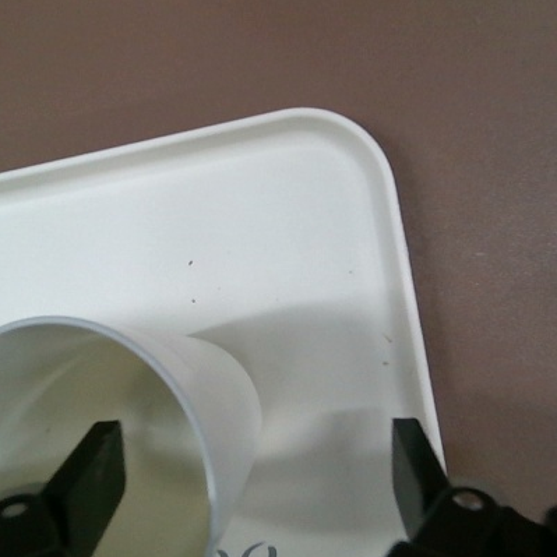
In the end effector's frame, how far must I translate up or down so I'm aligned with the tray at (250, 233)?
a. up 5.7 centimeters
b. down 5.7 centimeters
a
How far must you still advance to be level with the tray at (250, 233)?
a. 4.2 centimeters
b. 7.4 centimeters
a
